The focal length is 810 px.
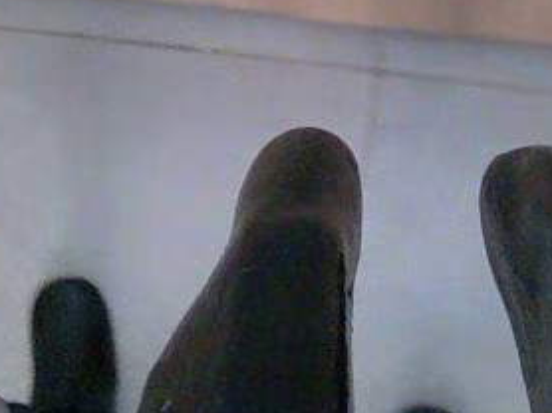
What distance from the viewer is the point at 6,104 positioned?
28.81 inches

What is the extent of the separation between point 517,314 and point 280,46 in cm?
60.0

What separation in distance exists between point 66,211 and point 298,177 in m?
0.65

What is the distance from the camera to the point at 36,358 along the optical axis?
686 millimetres

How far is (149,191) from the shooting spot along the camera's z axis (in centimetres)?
69.5

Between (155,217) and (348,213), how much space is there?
24.04 inches

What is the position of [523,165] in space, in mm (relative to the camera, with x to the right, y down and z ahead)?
(29, -5, 93)

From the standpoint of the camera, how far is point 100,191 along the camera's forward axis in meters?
0.71

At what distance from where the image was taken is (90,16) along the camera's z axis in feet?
2.34

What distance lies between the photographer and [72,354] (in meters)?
0.68

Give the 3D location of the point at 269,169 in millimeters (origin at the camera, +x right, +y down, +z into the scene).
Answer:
(-1, -4, 95)

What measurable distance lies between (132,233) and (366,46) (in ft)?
0.84

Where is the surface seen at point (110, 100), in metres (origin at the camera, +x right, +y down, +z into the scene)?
(-0.145, -0.094, 0.707)

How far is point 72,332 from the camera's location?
2.232 feet

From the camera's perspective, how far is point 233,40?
26.82 inches

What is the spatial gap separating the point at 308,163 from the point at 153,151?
61.2 centimetres

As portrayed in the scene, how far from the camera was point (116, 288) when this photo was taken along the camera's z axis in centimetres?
70.0
